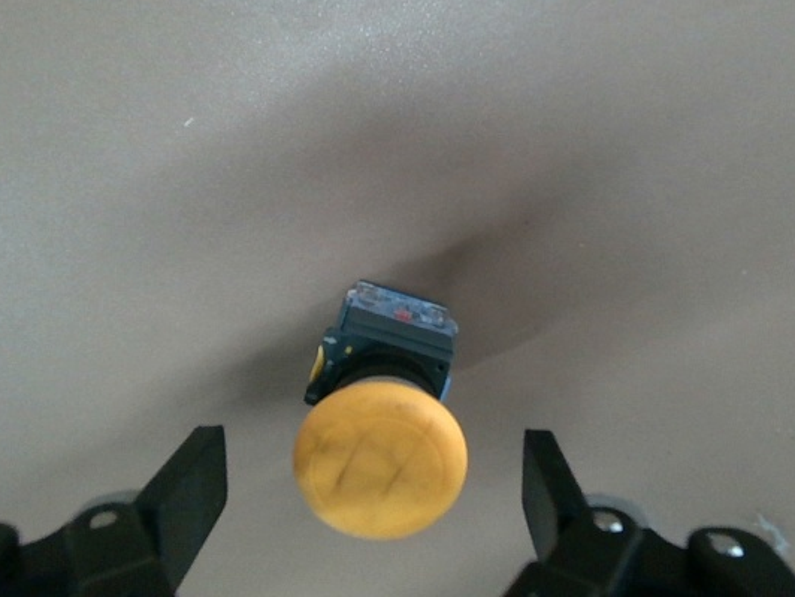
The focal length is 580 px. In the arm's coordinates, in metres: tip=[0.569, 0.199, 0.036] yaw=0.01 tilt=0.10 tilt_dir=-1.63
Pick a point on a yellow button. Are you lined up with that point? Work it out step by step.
Yellow button: pixel (380, 455)
Going straight down, the gripper lands at: (379, 450)
Error right in the image ~ 0.002 m
Error up in the image ~ 0.021 m
Image right, in the arm's axes = (cos(yaw), sin(yaw)) = (cos(0.01), sin(0.01)) = (1.000, 0.010)
Image up, in the arm's axes = (-sin(yaw), cos(yaw)) = (-0.010, 1.000)
Move = error right * image right + error up * image up = 0.002 * (1.000, 0.010) + 0.021 * (-0.010, 1.000) = (0.002, 0.021) m
Goal = tip + move = (0.569, 0.199) + (0.002, 0.021) = (0.571, 0.220) m
Distance to move = sqrt(0.002**2 + 0.021**2) = 0.021 m
Lined up (within 0.02 m)? 0.021 >= 0.02, so no
